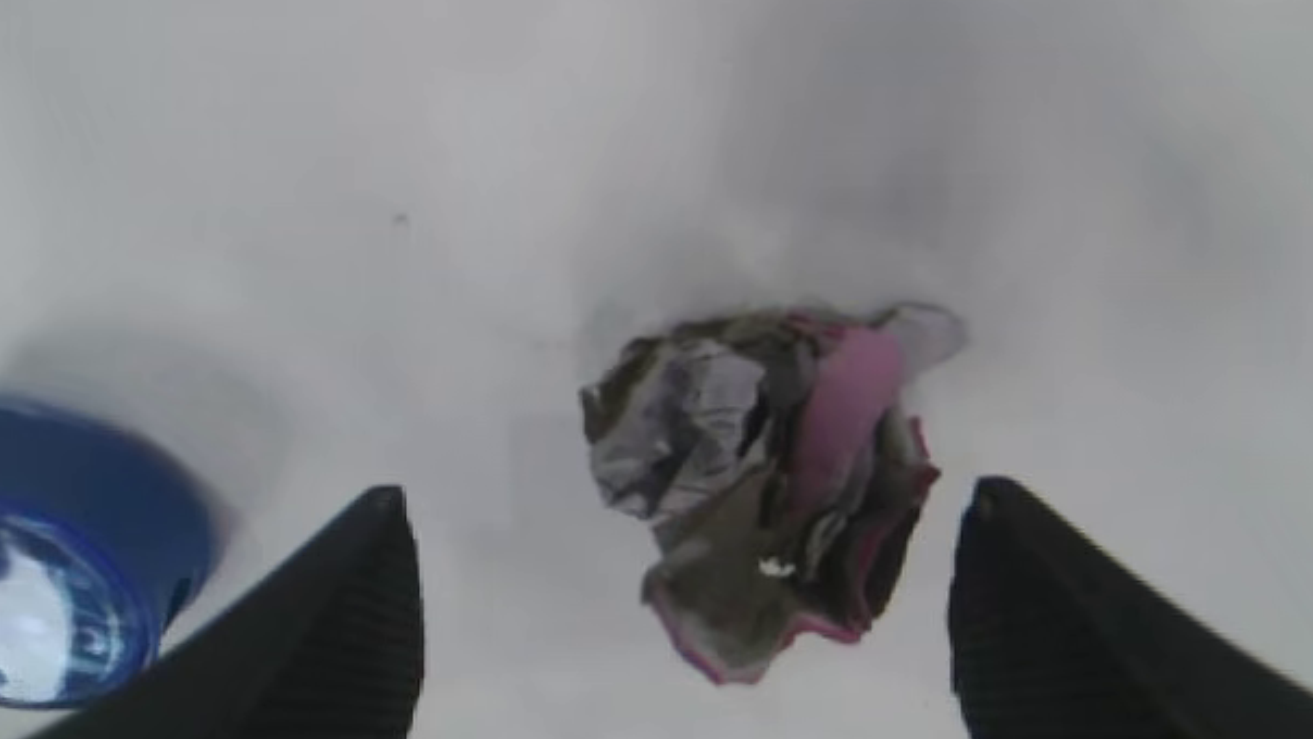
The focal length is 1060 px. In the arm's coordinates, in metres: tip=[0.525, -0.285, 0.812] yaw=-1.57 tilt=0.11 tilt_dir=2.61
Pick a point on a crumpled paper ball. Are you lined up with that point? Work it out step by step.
Crumpled paper ball: pixel (772, 474)
Where the gripper would land: (680, 514)
Offset right in the image ≈ 0.010 m
Offset up in the image ≈ 0.007 m
Image right, in the arm's axes = (cos(yaw), sin(yaw)) = (cos(-1.57), sin(-1.57)) = (0.001, -1.000)
Image up, in the arm's axes = (-sin(yaw), cos(yaw)) = (1.000, 0.001)
Move = offset right × image right + offset up × image up = 0.010 × (0.001, -1.000) + 0.007 × (1.000, 0.001) = (0.007, -0.010) m
New position = tip + move = (0.525, -0.285) + (0.007, -0.010) = (0.532, -0.295) m
Length of the move = √(0.007² + (-0.010)²) = 0.012 m
Lined up (within 0.02 m)? 0.012 < 0.02, so yes
